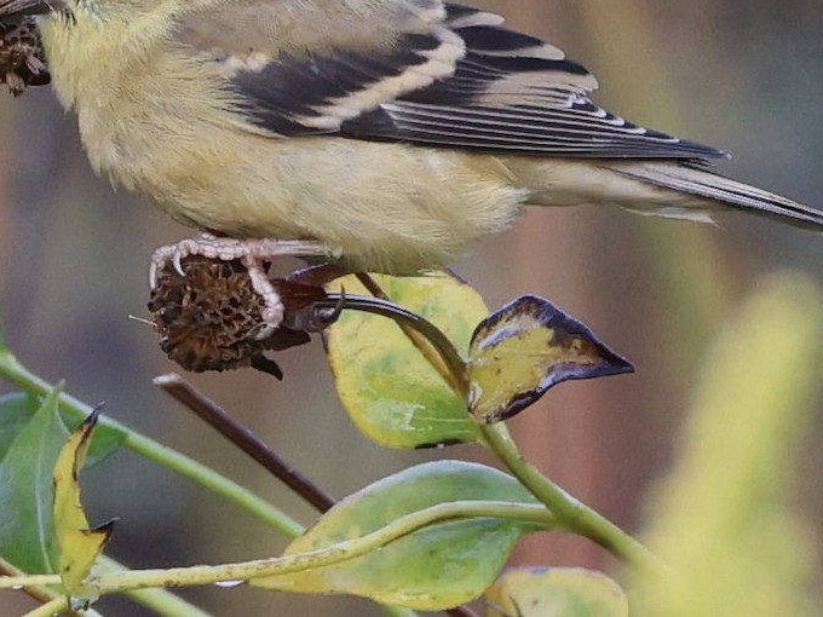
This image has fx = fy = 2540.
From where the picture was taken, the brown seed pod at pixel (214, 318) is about 30.5 centimeters away.
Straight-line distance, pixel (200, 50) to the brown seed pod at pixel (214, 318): 13.0 centimeters.
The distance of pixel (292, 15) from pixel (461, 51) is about 3.1 centimeters.
